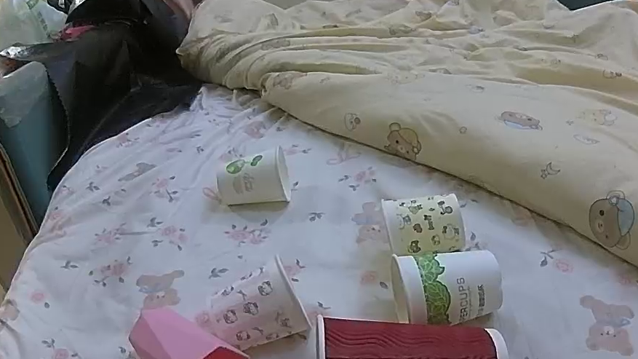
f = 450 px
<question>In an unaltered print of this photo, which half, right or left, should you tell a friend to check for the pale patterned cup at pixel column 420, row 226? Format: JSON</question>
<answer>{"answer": "right"}</answer>
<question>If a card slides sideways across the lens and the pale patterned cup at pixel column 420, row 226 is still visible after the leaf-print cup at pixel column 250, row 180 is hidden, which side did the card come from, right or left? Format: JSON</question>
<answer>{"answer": "left"}</answer>
